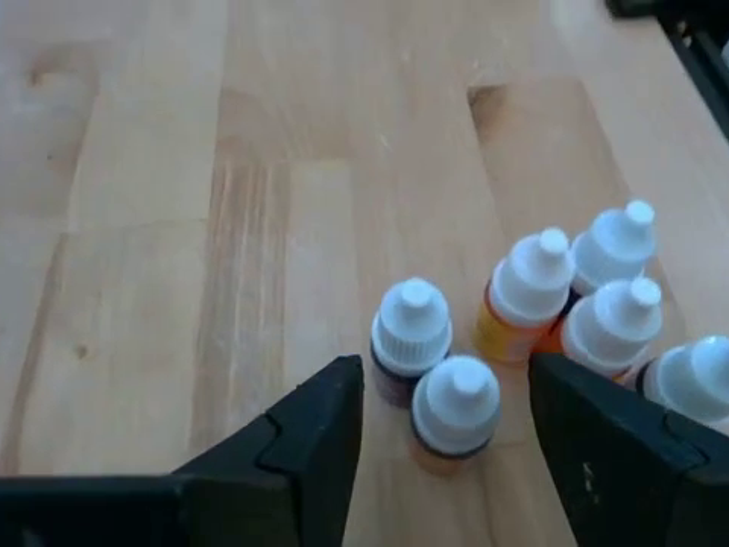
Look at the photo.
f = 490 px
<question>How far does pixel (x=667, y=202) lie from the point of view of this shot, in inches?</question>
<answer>6.2</answer>
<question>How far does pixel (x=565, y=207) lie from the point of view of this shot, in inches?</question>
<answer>6.2</answer>
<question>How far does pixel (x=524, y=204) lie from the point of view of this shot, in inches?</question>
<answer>6.3</answer>
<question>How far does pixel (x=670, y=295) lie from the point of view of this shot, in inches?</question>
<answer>5.5</answer>
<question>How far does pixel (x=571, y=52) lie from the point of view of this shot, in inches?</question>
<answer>7.7</answer>
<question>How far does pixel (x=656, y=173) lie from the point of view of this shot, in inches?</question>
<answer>6.4</answer>
